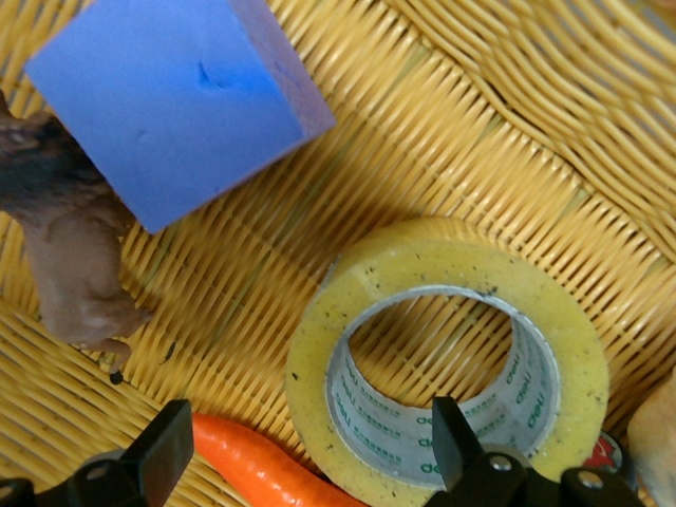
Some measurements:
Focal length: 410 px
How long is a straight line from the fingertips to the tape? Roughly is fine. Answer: 8 cm
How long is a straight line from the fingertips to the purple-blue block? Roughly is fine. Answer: 12 cm
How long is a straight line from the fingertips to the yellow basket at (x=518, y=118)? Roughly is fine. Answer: 13 cm
